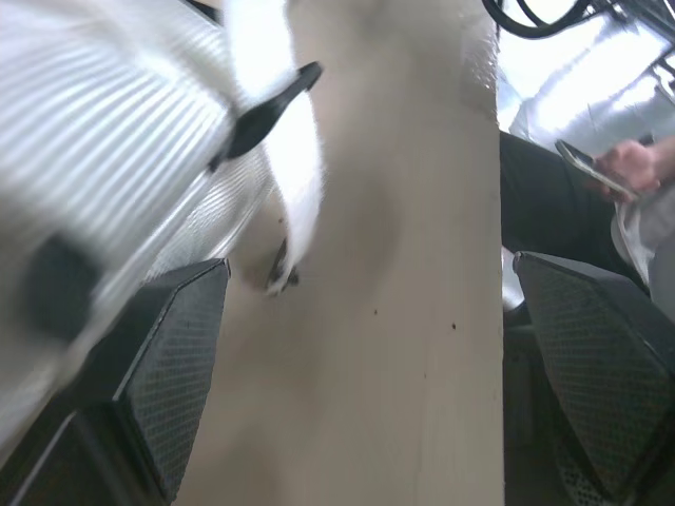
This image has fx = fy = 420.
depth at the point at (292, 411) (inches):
4.6
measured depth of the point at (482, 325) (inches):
6.0
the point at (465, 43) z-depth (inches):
10.7
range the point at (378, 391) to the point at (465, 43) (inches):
9.4
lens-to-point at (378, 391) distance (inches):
5.2
